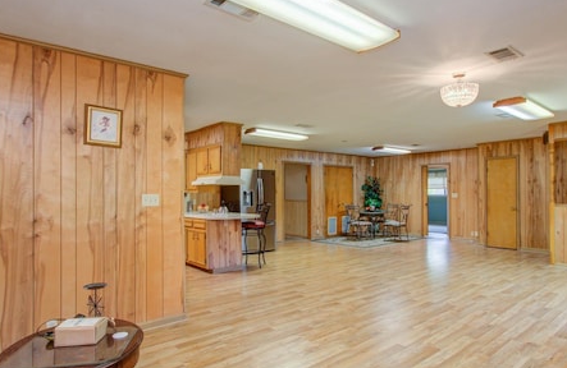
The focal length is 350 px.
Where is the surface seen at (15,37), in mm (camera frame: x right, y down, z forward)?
(-2085, -1144, 2887)

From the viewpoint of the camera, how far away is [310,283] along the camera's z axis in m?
5.05

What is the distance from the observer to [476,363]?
259 centimetres

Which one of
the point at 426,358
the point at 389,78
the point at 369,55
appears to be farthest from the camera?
the point at 389,78

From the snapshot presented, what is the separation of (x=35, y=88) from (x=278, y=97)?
8.42 ft

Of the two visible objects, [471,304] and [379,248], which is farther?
[379,248]

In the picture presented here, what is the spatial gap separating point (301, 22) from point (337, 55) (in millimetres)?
975

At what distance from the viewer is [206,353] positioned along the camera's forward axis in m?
2.88

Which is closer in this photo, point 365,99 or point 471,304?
point 471,304

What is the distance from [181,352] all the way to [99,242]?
1.21 m

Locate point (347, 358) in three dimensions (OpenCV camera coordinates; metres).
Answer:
(0.50, 1.36, 2.72)

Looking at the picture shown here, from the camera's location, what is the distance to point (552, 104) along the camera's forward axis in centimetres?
479

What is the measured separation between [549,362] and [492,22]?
2.58 m

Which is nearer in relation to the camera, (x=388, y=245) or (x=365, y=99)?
(x=365, y=99)

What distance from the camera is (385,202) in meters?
11.2

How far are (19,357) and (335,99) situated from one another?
4016 millimetres

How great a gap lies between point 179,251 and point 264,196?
13.4 feet

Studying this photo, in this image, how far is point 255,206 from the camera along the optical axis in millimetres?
7522

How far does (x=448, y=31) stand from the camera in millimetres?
2669

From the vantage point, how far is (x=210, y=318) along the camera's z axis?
12.0 ft

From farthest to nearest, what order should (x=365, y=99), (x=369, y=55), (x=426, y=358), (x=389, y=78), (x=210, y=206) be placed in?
(x=210, y=206) > (x=365, y=99) > (x=389, y=78) > (x=369, y=55) > (x=426, y=358)

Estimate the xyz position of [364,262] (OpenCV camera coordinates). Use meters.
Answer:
(1.51, 1.46, 6.49)

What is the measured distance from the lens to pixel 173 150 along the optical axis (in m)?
3.66
